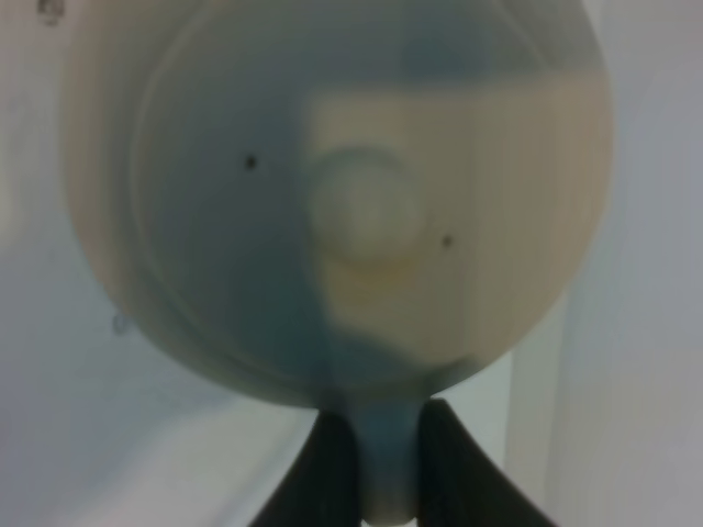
point column 22, row 108 depth (from camera)	14cm
camera-to-point column 99, row 337 distance	16cm
depth of point column 238, row 462	21cm
point column 41, row 407 range from camera	16cm
point column 92, row 416 range from camera	17cm
viewer distance to point column 19, row 335	15cm
point column 434, row 418 camera distance	11cm
